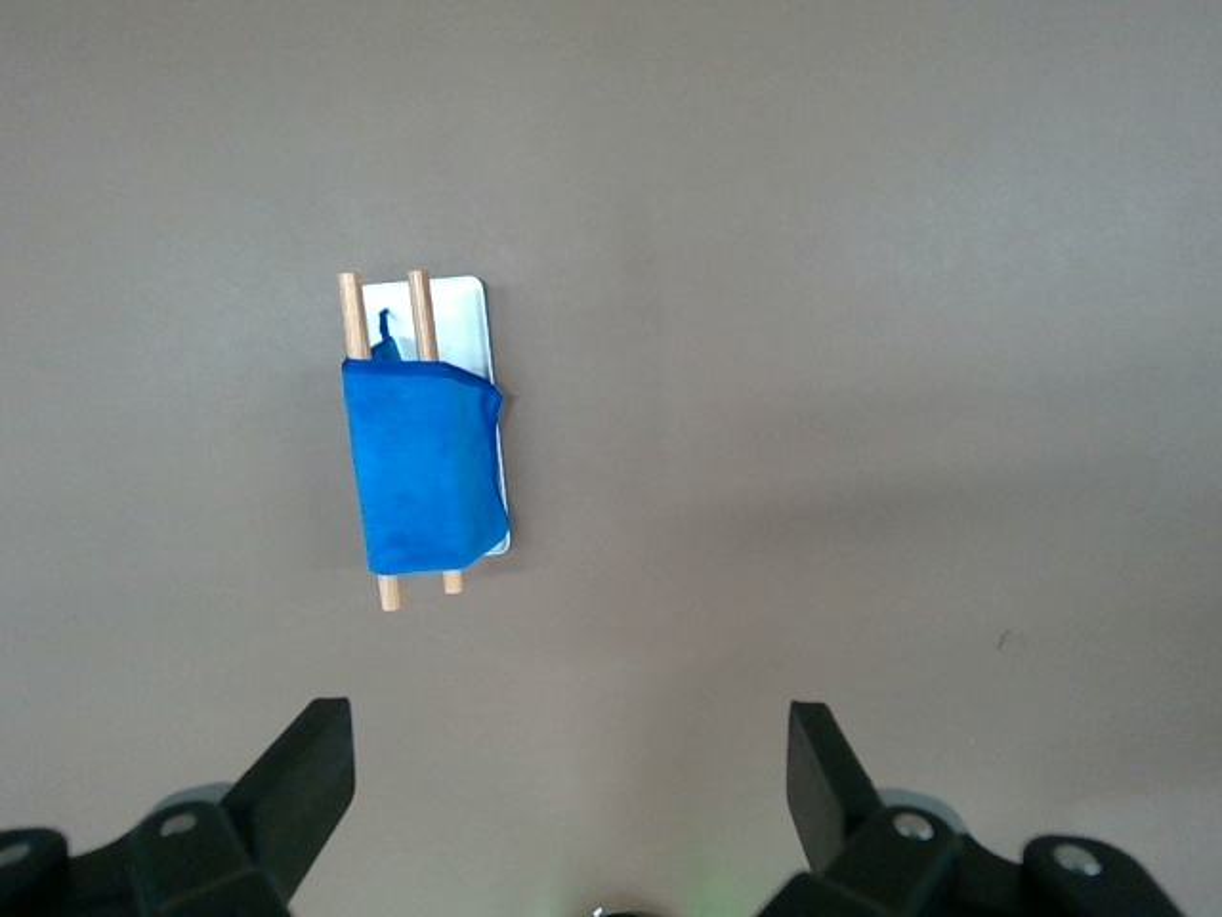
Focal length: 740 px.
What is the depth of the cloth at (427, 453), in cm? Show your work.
Physical size ≈ 15.4 cm
Edges: (419, 362), (439, 570)
Apparent size = √((439 − 419)² + (570 − 362)²) = 209 px
Depth = focal length × physical size ÷ apparent size = 740 × 15.4 ÷ 209 = 54.5 cm
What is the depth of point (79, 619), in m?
0.67
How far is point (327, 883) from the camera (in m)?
0.71
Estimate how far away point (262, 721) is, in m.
0.69
